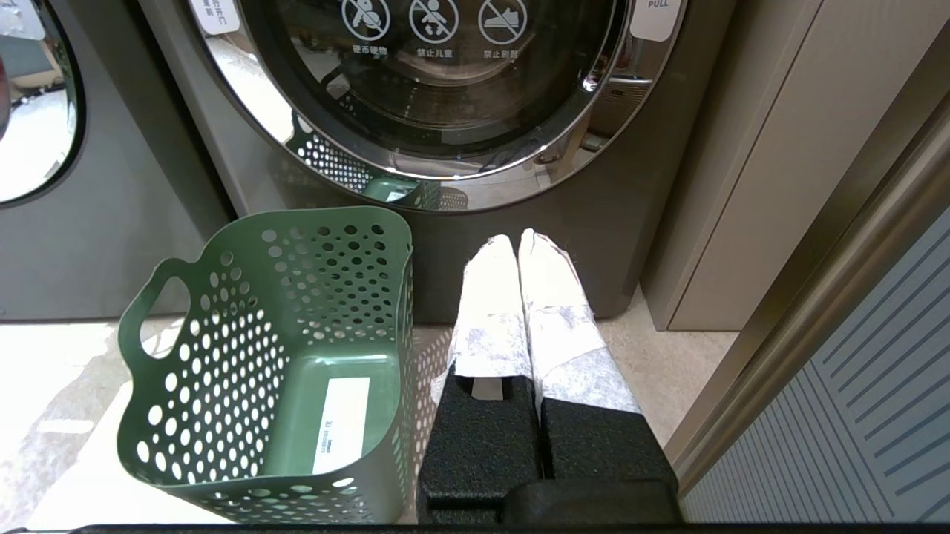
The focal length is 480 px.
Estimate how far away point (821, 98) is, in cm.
56.2
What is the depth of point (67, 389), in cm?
81.5
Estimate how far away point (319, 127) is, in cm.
59.4
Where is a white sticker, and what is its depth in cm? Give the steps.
Location: (338, 423)
Endpoints: (321, 422), (364, 429)
Span in the image = √((364 - 321)² + (429 - 422)²) = 44 px
Actual span ≈ 7.2 cm
Depth = focal length · actual span / span in the image = 480 · 7.2 / 44 = 78.5 cm
